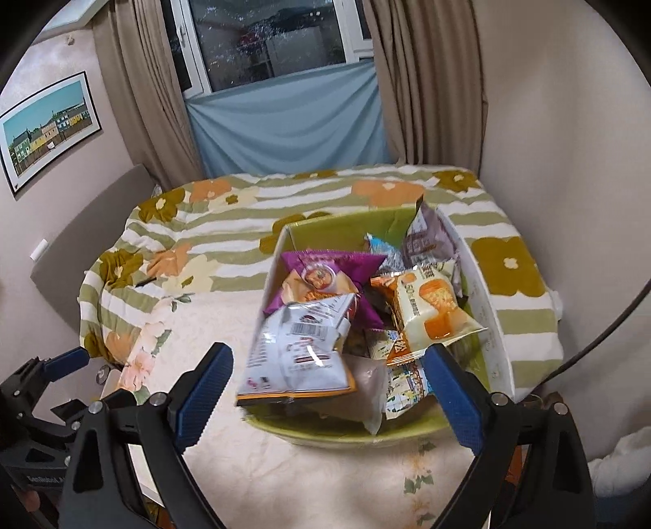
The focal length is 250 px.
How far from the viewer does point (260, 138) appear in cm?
130.6

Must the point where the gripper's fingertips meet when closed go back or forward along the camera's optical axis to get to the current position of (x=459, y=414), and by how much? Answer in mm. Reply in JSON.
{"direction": "back", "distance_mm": 54}

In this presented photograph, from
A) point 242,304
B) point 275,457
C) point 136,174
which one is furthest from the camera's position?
point 136,174

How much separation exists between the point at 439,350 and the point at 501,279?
2.039 feet

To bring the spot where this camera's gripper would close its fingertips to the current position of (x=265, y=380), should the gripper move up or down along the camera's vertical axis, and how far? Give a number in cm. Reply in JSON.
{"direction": "down", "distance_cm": 4.3}

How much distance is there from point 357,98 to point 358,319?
4.388 ft

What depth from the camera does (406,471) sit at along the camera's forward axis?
0.213 m

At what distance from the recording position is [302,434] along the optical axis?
171 millimetres

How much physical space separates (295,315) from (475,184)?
1082 mm

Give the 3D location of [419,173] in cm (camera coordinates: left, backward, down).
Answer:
(-43.0, -104.4, -48.8)

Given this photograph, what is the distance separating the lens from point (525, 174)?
717mm

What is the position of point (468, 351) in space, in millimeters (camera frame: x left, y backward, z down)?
(-156, -235, 81)

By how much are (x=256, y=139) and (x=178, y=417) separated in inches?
62.15

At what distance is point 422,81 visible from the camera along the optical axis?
906mm

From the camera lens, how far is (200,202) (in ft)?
3.698

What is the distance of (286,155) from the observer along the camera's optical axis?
4.529 feet

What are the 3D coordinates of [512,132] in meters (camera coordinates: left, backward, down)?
(-0.812, -0.727, -0.639)

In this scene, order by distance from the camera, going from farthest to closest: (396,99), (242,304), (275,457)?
1. (396,99)
2. (242,304)
3. (275,457)

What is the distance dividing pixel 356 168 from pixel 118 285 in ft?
4.094

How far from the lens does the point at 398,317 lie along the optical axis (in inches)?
9.21

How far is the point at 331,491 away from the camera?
21.5cm

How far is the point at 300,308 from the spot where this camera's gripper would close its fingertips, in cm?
8.8

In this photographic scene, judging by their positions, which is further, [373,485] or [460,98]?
[460,98]

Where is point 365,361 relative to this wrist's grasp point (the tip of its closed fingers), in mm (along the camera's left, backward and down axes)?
(-36, -102, 44)

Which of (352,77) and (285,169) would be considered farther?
(285,169)

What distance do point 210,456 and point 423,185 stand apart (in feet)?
3.572

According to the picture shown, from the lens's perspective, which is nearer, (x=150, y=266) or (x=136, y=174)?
(x=150, y=266)
